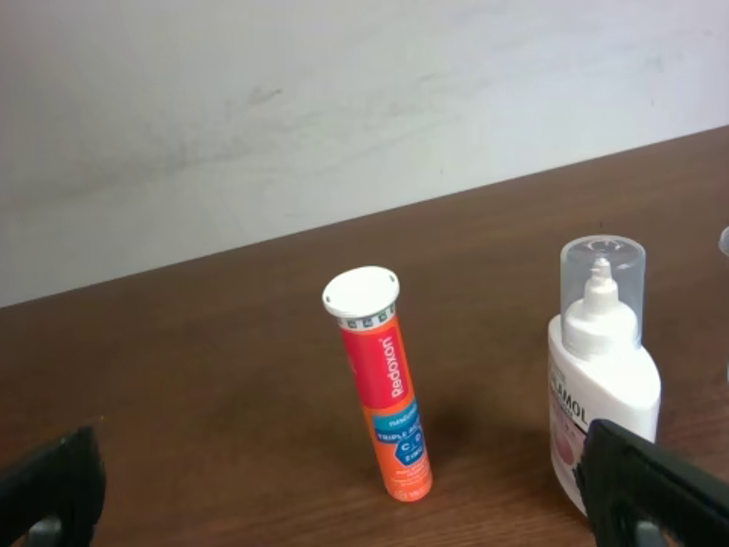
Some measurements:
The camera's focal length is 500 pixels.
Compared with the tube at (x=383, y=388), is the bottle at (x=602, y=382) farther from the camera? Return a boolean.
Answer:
false
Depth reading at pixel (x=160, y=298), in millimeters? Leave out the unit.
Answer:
562
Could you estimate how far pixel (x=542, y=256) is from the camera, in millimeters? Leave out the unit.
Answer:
461
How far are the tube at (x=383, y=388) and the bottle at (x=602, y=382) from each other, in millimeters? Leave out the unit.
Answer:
93
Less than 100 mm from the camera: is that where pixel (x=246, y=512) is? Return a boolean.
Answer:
false
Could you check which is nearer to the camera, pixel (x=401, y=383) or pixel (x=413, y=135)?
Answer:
pixel (x=401, y=383)
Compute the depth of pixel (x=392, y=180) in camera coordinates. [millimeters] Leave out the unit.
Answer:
624
